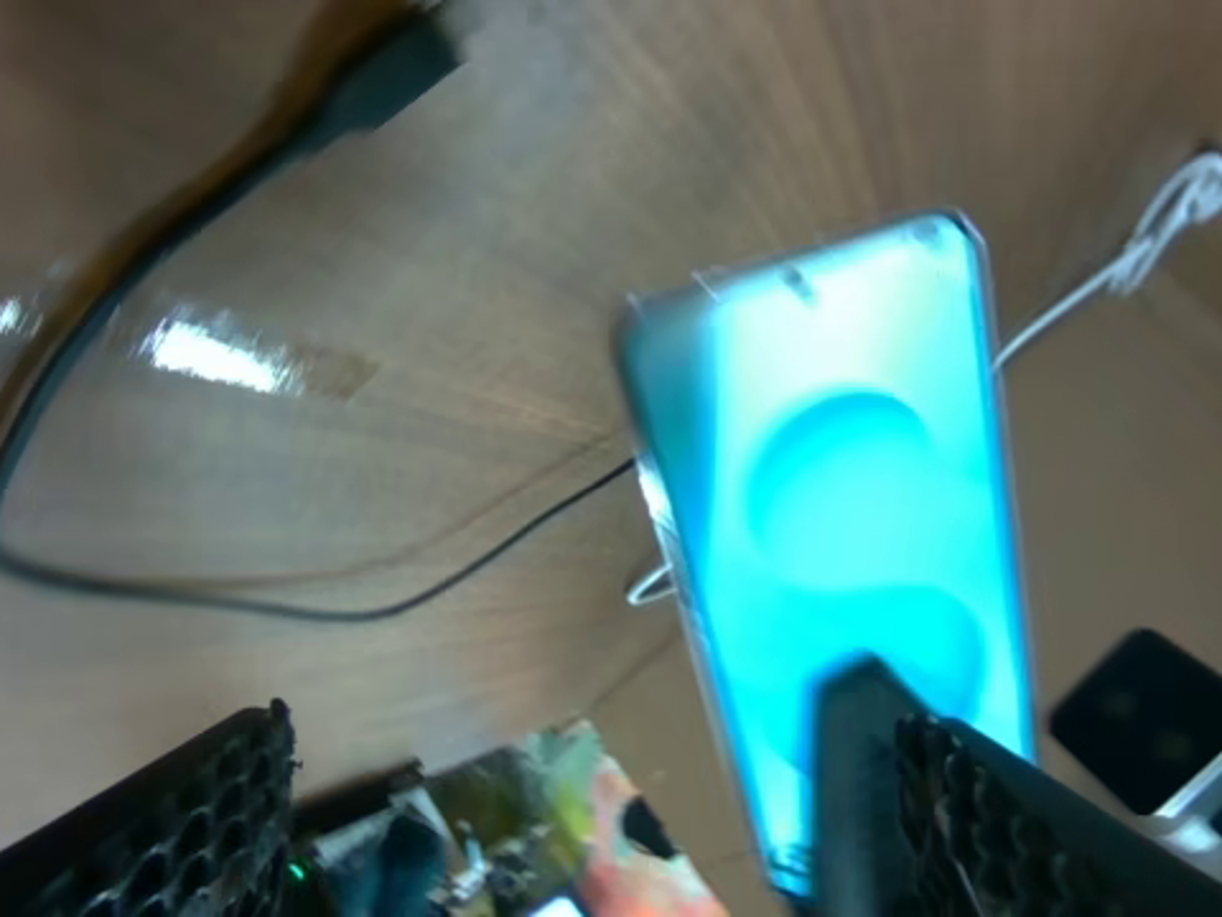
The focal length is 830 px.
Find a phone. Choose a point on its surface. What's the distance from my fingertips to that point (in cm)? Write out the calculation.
Where the fingertips would meet: at (601, 753), depth ~ 9.5 cm
Phone: at (808, 380), depth ~ 15.1 cm
Forward = object depth - fingertip depth = 15.1 - 9.5 = 5.6 cm
Right of the fingertips ~ 3.7 cm
Down from the fingertips ~ -4.8 cm
Straight-line distance = sqrt(forward**2 + right**2 + down**2) = sqrt(5.6**2 + 3.7**2 + (-4.8)**2) = 8.3 cm
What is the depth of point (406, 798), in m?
0.64
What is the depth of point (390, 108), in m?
0.15
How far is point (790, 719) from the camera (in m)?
0.17
